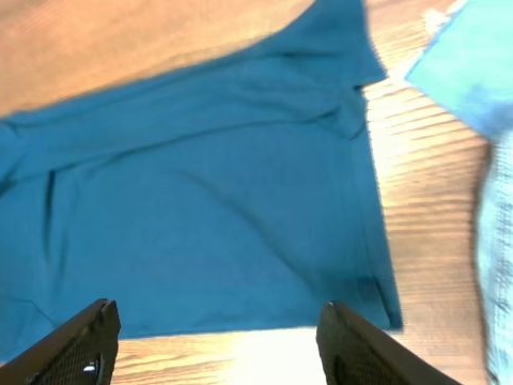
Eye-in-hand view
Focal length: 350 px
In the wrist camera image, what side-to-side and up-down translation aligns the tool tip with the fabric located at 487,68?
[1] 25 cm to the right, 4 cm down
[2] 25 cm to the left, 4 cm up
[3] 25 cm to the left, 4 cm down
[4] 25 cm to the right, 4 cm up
4
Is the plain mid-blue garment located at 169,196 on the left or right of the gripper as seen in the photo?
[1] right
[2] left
2
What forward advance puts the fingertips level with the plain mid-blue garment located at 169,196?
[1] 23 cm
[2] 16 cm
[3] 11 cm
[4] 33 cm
4
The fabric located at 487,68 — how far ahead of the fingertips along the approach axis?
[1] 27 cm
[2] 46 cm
1
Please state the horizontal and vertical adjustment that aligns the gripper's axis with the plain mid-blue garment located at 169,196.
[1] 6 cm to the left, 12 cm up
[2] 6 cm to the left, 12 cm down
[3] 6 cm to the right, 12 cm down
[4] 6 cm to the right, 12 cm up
2
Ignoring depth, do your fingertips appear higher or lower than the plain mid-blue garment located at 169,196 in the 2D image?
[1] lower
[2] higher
1
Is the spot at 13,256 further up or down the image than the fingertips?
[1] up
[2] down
1
